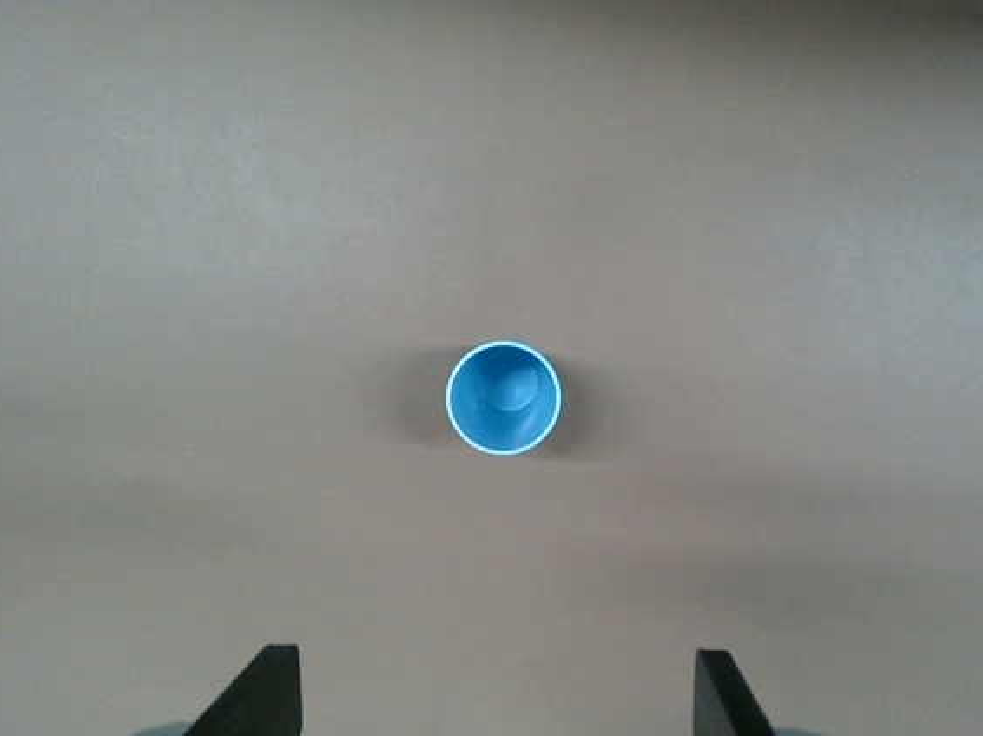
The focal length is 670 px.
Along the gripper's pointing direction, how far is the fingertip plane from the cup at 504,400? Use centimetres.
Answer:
40.6
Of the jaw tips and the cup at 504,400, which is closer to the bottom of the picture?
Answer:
the jaw tips
